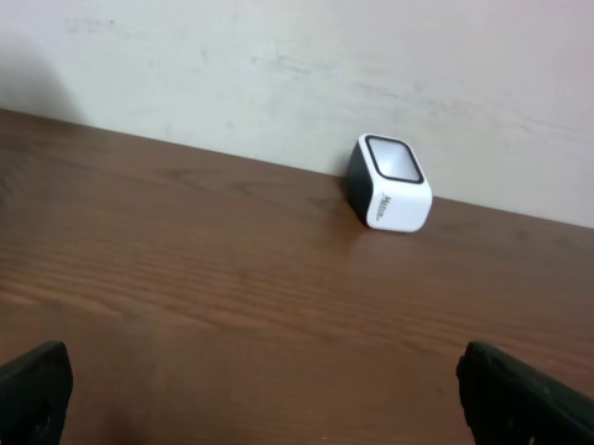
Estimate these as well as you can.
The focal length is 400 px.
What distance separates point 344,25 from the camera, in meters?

I'd estimate 0.520 meters.

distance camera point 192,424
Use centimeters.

Maybe 24.2 centimeters.

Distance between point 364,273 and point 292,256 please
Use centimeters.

~7.9 centimeters

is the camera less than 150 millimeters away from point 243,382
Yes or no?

No.

